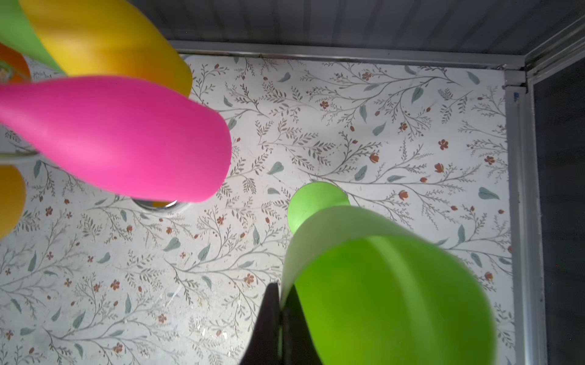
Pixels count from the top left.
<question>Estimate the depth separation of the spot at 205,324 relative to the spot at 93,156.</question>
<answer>The gap is 9.1 inches.</answer>
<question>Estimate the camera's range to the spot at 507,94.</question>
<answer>About 14.6 inches.</answer>
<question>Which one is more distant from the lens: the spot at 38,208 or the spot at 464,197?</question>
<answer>I'd go with the spot at 38,208.</answer>
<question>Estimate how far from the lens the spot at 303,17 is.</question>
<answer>Looks like 14.4 inches.</answer>
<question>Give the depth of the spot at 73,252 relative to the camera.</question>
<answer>15.1 inches.</answer>
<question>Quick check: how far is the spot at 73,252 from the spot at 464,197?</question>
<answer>Approximately 27.5 inches.</answer>
